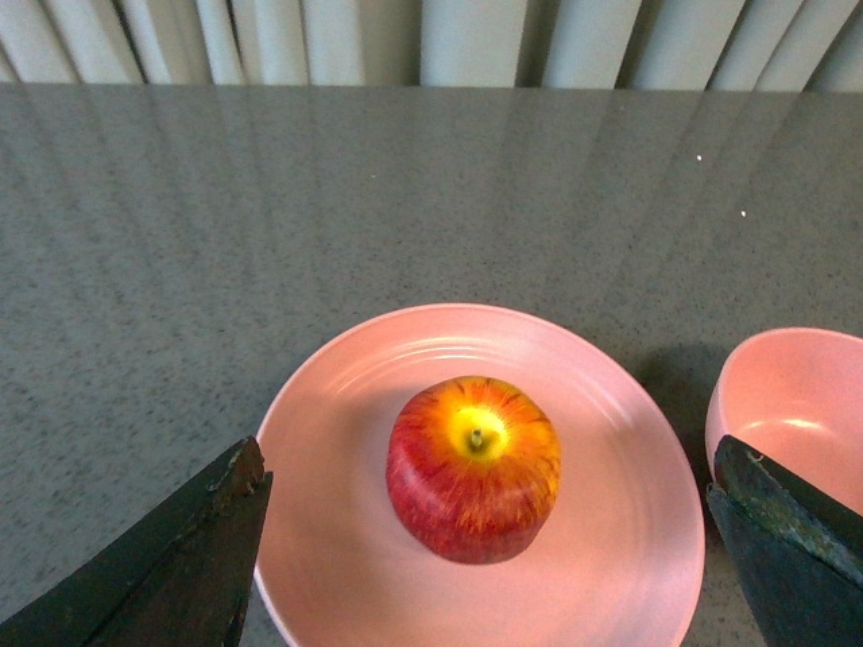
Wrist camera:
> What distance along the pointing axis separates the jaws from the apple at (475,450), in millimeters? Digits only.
68
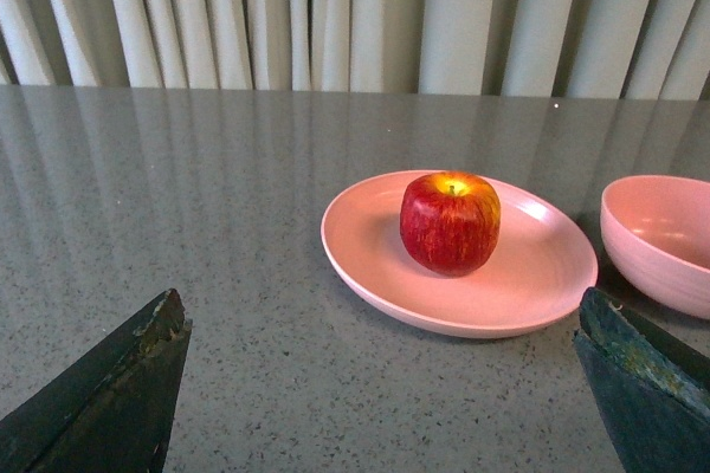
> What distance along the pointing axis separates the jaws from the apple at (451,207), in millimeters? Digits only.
181
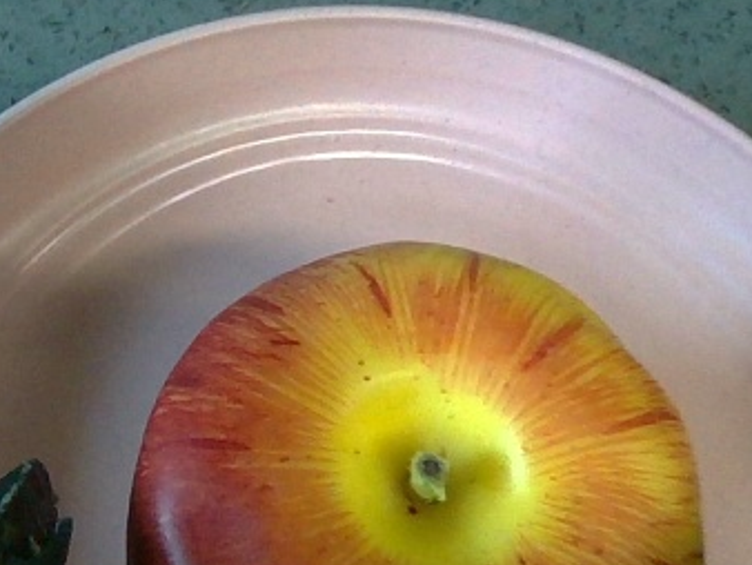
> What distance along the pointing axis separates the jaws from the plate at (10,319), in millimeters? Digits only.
53
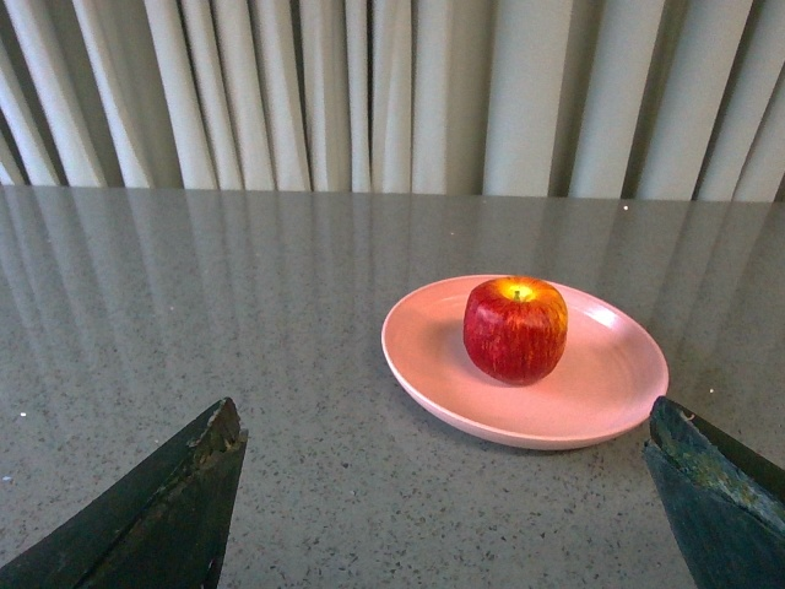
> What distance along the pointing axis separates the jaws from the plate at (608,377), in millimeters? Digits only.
194
